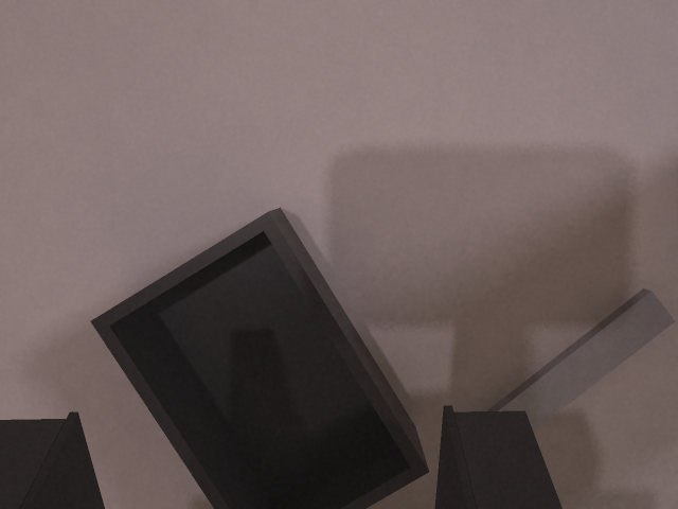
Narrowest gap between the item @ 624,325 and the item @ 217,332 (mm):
11 mm
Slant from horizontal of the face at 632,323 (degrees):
0°
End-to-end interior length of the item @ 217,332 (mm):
63 mm
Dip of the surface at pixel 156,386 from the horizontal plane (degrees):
89°
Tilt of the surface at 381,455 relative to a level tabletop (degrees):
90°
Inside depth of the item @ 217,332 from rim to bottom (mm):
25 mm
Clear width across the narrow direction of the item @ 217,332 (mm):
40 mm
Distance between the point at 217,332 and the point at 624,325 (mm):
105 mm
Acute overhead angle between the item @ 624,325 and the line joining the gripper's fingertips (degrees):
39°
